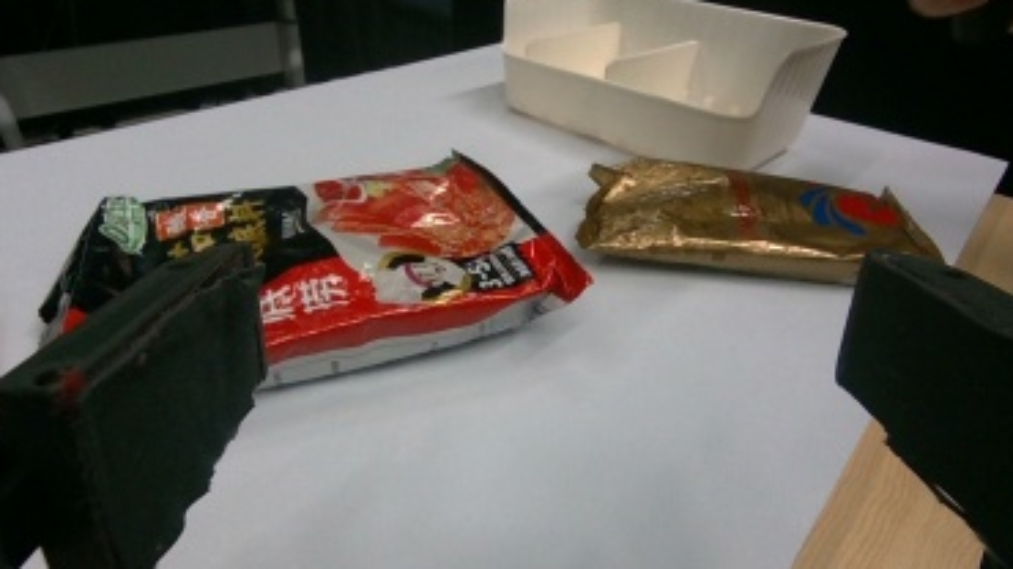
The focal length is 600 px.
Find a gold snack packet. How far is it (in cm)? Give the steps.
Pixel: (751, 212)
Edge pixels: (590, 202), (937, 246)
Size in the image = sqrt((937 - 590)^2 + (246 - 202)^2) = 350 px
Physical size ≈ 18.5 cm
Depth = focal length * physical size / size in the image = 600 * 18.5 / 350 = 31.7 cm
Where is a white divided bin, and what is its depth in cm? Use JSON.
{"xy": [669, 69], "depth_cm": 48.7}
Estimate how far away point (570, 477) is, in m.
0.207
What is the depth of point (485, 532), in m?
0.188
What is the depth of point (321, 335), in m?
0.225
